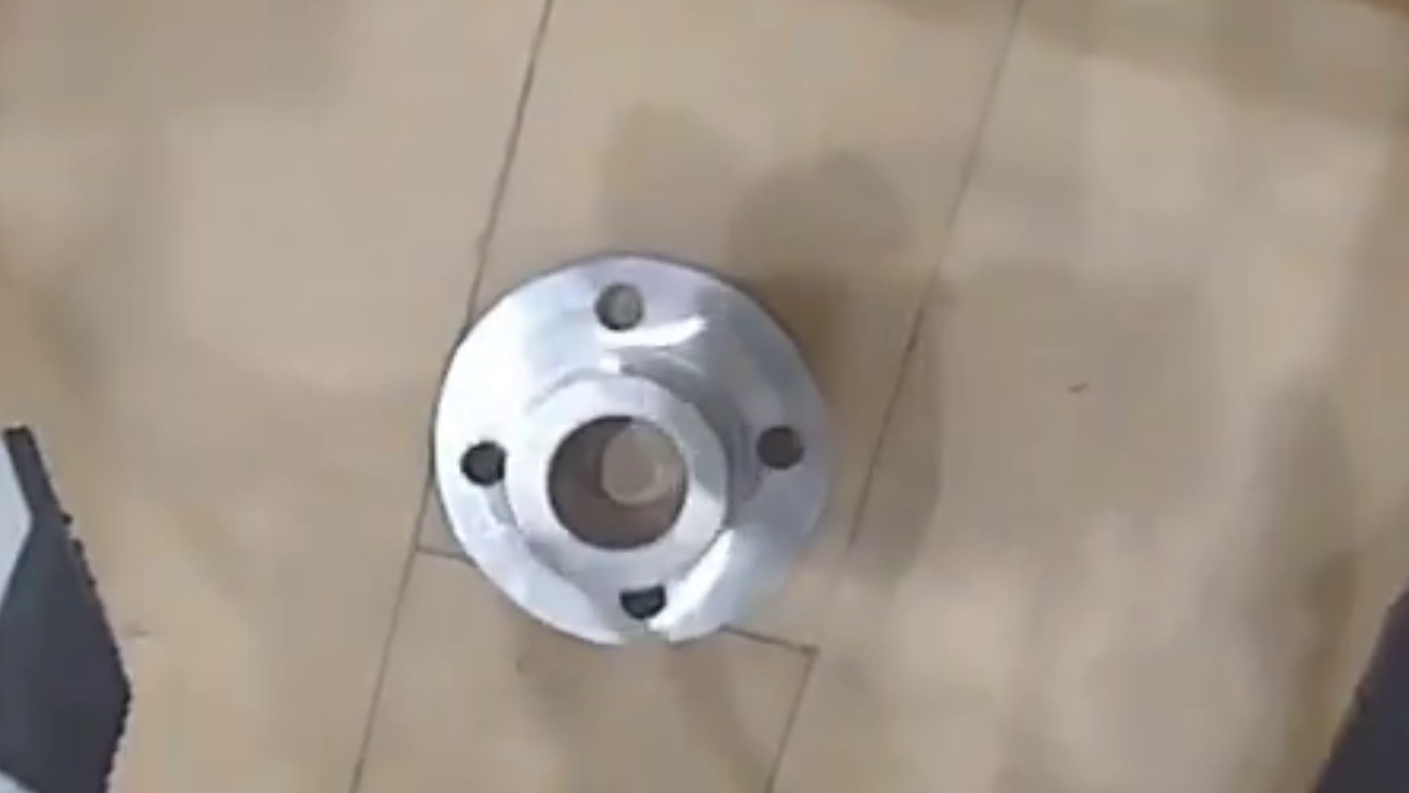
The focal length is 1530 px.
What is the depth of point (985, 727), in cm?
22.7
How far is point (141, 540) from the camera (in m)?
0.22
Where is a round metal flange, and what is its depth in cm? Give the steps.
Position in the image: (633, 423)
Endpoints: (436, 448), (829, 448)
Size in pixels = 829 − 436 = 393 px
True size ≈ 5.5 cm
Depth = focal length × true size / size in pixels = 1530 × 5.5 / 393 = 21.4 cm
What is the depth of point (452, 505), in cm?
21.8
